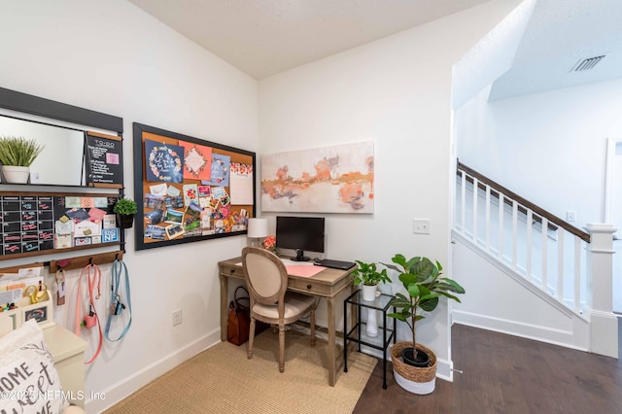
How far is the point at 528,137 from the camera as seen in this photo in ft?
10.1

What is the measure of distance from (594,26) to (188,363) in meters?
4.00

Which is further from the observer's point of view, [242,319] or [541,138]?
[541,138]

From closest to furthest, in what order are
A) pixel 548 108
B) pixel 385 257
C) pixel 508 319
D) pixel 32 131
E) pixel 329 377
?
1. pixel 32 131
2. pixel 329 377
3. pixel 385 257
4. pixel 508 319
5. pixel 548 108

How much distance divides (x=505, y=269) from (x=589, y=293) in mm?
601

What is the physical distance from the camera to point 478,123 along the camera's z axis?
10.9 ft

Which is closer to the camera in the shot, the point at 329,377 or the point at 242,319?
the point at 329,377

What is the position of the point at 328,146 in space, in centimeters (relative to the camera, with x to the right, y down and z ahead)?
(16, -57, 234)

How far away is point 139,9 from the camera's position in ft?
5.71

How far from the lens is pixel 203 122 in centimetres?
221

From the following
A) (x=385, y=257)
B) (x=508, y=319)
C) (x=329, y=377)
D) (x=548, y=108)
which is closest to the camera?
(x=329, y=377)

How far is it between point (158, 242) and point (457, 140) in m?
3.65

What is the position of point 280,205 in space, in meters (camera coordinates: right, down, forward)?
(-0.32, -0.02, 2.61)

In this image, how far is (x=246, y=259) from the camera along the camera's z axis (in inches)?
78.8

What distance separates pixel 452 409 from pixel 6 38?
3.22m

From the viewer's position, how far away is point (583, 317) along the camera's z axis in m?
2.18

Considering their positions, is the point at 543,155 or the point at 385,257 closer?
the point at 385,257

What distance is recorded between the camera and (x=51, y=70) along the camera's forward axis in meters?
1.39

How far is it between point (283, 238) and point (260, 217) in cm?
49

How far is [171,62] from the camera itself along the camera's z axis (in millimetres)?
1948

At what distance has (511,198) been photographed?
261 cm

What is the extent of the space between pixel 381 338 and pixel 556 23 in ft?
8.83

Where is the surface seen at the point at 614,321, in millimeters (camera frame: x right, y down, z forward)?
(2506, 942, 2057)
